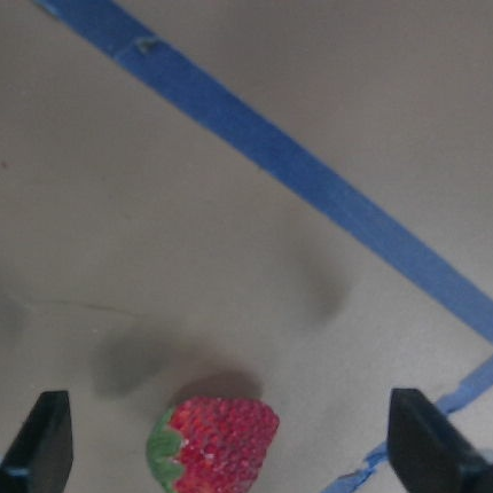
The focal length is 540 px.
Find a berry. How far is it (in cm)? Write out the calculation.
Pixel: (212, 454)
Opposite edges: (147, 453), (266, 453)
Apparent size = 266 - 147 = 119 px
True size ≈ 3.4 cm
Distance = focal length × true size / apparent size = 540 × 3.4 / 119 = 15.4 cm
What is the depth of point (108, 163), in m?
0.127
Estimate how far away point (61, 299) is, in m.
0.145
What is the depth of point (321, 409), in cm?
16.8
